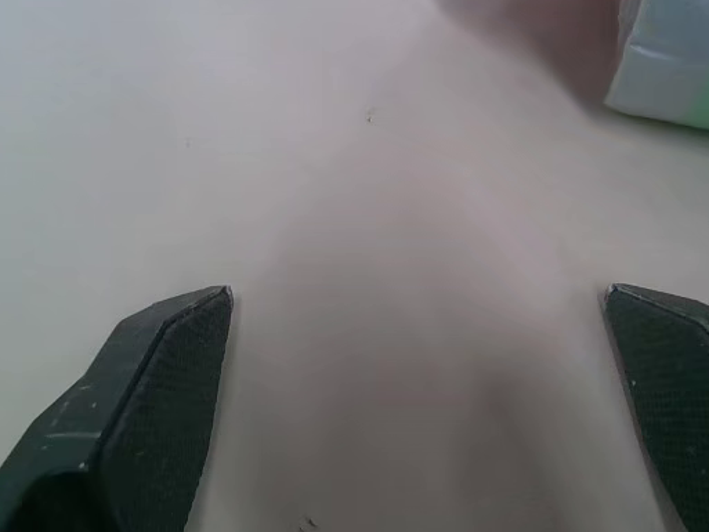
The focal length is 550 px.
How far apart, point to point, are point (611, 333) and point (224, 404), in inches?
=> The distance is about 2.8 inches.
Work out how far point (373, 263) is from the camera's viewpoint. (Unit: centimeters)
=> Approximately 10.9 centimeters.
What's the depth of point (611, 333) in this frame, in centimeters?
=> About 9.7 centimeters.
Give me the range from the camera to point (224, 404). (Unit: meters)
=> Point (224, 404) sits about 0.095 meters away.
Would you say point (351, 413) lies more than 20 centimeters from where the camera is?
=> no
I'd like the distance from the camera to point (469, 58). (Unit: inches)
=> Depth: 5.7 inches.
